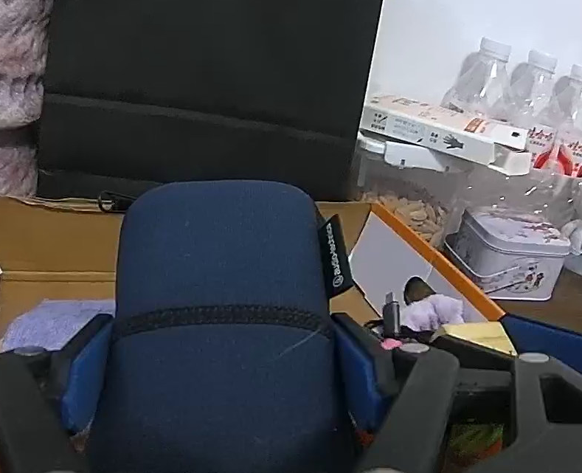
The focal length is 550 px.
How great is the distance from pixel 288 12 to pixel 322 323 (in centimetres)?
31.6

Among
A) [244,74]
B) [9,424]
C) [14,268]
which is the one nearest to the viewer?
[9,424]

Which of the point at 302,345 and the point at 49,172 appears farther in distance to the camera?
the point at 49,172

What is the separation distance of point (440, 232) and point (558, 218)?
19.1 cm

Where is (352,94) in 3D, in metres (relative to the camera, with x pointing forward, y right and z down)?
(0.420, 0.050, -0.110)

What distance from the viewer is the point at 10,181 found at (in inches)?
17.03

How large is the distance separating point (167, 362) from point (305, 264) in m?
0.048

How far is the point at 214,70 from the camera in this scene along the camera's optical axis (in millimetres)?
405

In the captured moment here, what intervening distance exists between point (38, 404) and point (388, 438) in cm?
5.4

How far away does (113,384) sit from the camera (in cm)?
12.2

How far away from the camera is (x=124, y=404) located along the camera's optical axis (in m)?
0.118

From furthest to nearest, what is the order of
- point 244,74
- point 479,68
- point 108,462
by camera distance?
1. point 479,68
2. point 244,74
3. point 108,462

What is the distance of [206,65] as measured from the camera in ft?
1.322

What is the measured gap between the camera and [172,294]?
0.450 ft

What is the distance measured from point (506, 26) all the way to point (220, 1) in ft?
1.053

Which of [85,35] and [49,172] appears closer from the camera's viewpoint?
[85,35]

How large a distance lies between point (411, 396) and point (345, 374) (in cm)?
3.9

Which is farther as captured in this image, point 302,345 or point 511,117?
point 511,117

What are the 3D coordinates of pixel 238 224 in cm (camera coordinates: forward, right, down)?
(15.6, -1.5, -0.3)

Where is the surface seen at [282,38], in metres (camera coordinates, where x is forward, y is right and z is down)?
(0.398, -0.004, -0.150)

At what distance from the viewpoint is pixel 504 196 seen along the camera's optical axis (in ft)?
1.821

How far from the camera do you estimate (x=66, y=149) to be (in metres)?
0.413

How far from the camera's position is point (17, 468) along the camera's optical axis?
6.1cm
